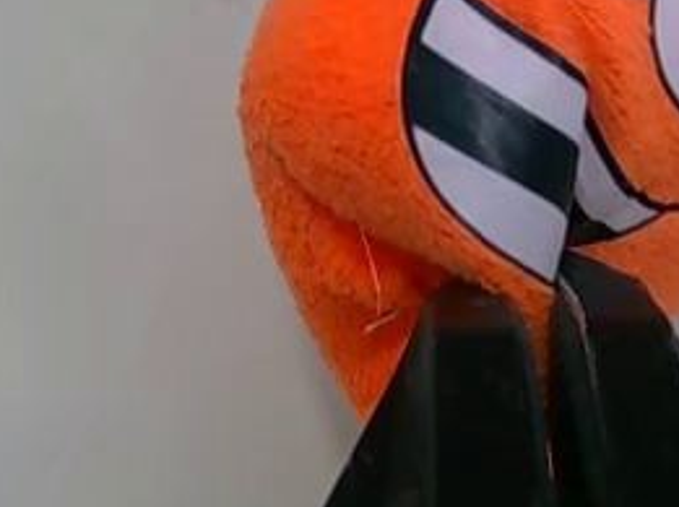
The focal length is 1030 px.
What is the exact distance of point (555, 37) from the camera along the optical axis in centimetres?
9.6

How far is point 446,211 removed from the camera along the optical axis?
3.68 inches

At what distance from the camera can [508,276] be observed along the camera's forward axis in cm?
9.3

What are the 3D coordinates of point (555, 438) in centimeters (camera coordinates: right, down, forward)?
(1.7, 1.4, 7.9)

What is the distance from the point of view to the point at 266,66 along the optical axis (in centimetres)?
10.4

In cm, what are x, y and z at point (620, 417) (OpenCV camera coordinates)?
(2.0, 1.2, 7.2)

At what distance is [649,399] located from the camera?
74 millimetres

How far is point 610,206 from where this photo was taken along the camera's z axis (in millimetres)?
103

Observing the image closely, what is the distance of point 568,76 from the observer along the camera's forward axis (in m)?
0.097

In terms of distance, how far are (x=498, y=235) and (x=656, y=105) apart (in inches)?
0.85

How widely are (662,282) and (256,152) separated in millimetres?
47

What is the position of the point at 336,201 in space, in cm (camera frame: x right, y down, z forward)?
(0.0, -0.5, 10.1)

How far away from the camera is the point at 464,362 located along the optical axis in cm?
7.9

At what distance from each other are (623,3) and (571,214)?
0.022 metres

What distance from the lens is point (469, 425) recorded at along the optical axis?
2.83 inches
